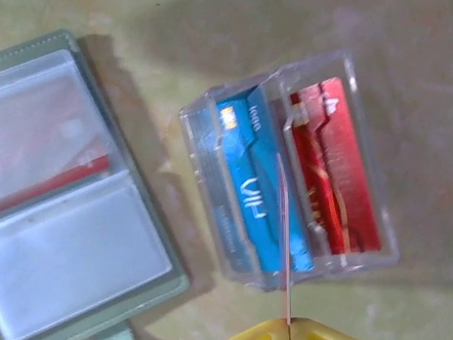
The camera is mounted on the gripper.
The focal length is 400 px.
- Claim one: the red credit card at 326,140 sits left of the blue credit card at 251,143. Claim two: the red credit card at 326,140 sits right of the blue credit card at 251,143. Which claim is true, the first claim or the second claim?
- the second claim
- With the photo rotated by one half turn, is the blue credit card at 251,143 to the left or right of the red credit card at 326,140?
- right
